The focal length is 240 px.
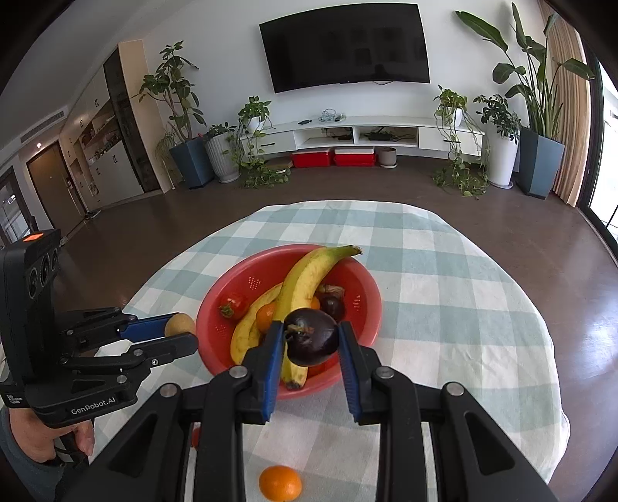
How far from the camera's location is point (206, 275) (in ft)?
1.240

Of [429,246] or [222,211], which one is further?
[222,211]

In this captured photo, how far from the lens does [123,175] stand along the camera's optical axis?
2547mm

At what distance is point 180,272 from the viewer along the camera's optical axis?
0.394m

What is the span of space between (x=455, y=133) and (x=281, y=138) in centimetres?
137.8

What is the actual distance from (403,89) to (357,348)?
215.4cm

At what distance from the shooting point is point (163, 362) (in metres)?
0.132

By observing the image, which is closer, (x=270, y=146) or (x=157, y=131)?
(x=270, y=146)

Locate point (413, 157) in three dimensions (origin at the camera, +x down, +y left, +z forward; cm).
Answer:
(-103.1, -96.7, 188.9)

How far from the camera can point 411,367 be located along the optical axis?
0.214 meters

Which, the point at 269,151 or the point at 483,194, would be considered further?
the point at 269,151

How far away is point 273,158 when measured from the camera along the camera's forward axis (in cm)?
205.0

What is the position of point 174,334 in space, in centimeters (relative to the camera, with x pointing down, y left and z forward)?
(5.1, 10.4, 15.5)

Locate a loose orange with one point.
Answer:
(280,483)

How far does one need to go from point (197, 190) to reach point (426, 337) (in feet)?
8.448

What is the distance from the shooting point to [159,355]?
130 mm

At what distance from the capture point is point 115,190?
2.803 meters

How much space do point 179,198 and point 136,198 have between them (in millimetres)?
1447

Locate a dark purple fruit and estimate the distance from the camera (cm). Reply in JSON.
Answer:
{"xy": [311, 337], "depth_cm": 10.8}
